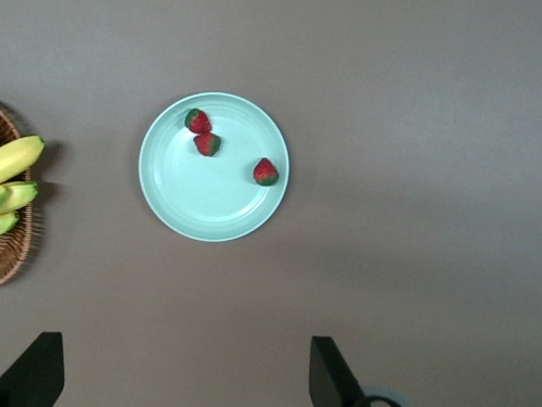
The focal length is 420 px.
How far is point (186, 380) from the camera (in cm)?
63.9
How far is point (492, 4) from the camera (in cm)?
53.4
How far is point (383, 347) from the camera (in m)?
0.622
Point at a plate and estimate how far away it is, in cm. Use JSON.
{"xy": [210, 202], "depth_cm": 58.1}
